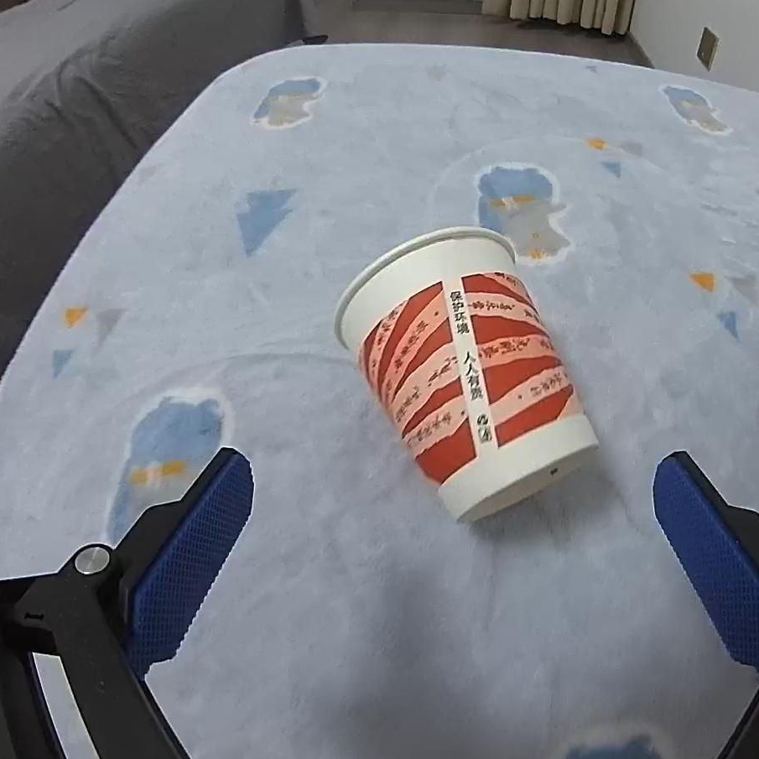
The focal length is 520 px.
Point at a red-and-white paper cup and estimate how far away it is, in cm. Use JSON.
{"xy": [442, 327], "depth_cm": 15.4}
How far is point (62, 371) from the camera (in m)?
0.20
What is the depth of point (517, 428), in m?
0.14
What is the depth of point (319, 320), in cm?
23.0
